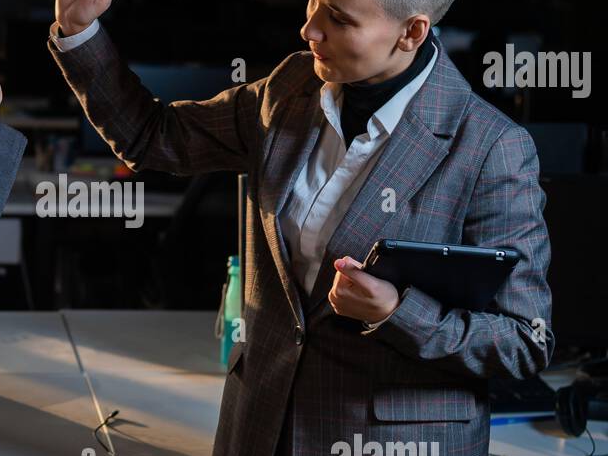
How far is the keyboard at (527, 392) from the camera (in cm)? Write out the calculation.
Edge pixels: (490, 396), (555, 395)
True size ≈ 12.6 cm
Size in pixels = √((555 - 490)² + (396 - 395)²) = 65 px
Focal length ≈ 1460 px
Distance from the camera = focal length · true size / size in pixels = 1460 · 12.6 / 65 = 283.0 cm
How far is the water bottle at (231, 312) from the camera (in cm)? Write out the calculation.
Edge pixels: (230, 256), (227, 365)
True size ≈ 21.8 cm
Size in pixels = √((230 - 227)² + (365 - 256)²) = 109 px
Distance from the camera = focal length · true size / size in pixels = 1460 · 21.8 / 109 = 292.0 cm
